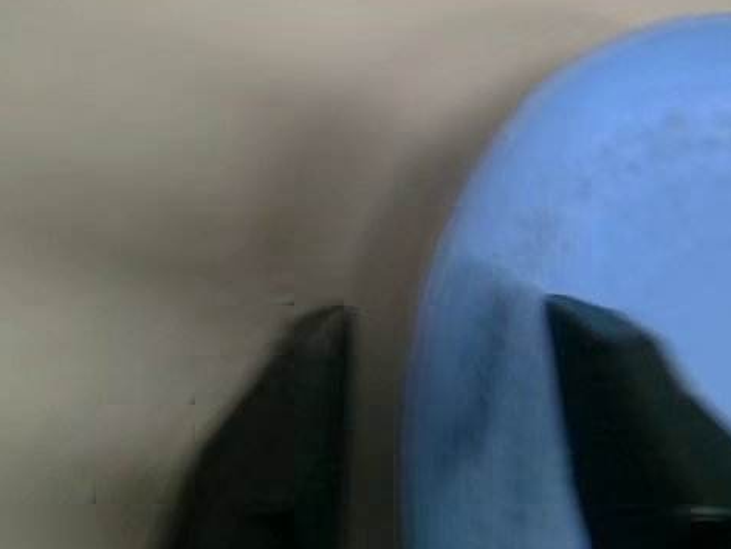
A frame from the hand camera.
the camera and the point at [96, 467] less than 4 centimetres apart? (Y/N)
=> N
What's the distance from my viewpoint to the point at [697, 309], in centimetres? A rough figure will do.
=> 12
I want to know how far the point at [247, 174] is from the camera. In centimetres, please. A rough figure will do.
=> 11
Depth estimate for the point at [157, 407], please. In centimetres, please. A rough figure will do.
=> 9
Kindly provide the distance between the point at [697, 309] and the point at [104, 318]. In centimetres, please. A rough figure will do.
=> 11
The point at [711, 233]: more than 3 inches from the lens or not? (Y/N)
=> Y
